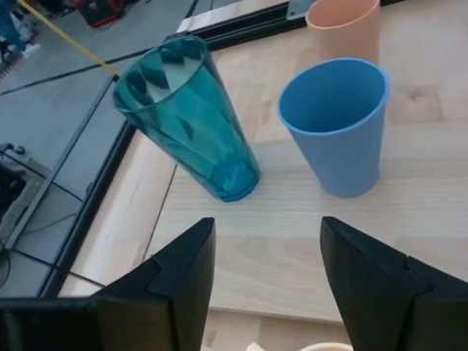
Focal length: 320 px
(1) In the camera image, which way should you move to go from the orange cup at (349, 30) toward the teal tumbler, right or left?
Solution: Left.
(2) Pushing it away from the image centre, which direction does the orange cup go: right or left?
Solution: Right.
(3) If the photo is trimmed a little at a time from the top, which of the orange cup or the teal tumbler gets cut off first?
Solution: The orange cup.
